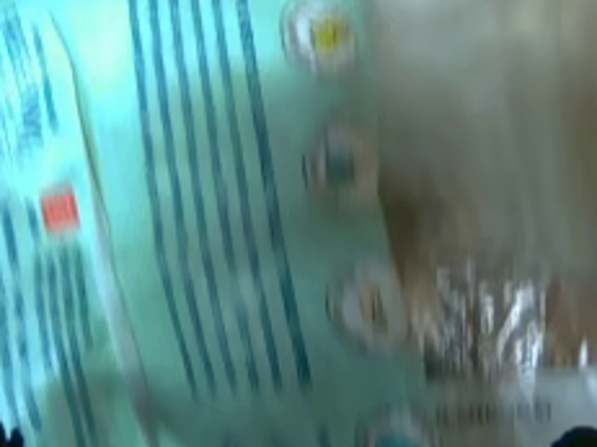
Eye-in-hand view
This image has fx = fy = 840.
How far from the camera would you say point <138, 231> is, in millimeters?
116 millimeters
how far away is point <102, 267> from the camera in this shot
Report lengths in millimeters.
117 millimeters
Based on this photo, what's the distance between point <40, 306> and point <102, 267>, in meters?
0.010 meters
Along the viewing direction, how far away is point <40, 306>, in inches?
4.6 inches
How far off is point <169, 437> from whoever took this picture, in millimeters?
119 millimeters
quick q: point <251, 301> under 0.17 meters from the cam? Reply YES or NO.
YES
